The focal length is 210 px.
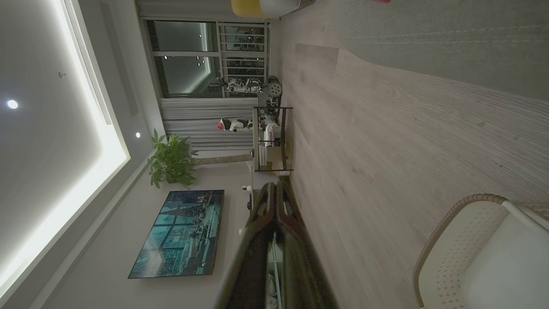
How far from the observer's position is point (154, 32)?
138.57 inches

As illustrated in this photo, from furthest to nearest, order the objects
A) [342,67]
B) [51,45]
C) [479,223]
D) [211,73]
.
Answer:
1. [211,73]
2. [51,45]
3. [342,67]
4. [479,223]

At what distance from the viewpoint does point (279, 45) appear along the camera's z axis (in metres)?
3.308

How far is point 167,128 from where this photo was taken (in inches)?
155.21

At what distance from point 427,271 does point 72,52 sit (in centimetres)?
390.9

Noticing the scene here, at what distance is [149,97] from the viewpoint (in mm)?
3774

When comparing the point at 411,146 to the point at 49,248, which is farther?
the point at 49,248

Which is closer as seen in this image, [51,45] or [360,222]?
[360,222]

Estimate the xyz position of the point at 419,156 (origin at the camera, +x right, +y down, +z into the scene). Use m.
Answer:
(0.433, 0.007, 0.629)

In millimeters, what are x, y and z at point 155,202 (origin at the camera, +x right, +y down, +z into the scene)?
(-1629, 660, 2929)

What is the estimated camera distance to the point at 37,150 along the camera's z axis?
87.11 inches

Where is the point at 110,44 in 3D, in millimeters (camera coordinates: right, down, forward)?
(-2489, -1675, 3176)

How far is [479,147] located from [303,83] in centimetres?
167.2

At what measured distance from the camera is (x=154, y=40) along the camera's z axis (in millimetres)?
3582

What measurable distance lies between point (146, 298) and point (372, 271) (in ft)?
6.579

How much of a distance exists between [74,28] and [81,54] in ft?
0.977

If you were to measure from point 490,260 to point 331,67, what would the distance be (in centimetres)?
114.8

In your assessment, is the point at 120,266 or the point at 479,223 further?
the point at 120,266

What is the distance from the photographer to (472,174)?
0.469 m

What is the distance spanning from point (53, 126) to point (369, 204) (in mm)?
3381

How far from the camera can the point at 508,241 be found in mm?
350

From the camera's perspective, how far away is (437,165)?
22.26 inches

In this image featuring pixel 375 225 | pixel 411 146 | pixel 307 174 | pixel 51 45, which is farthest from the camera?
pixel 51 45
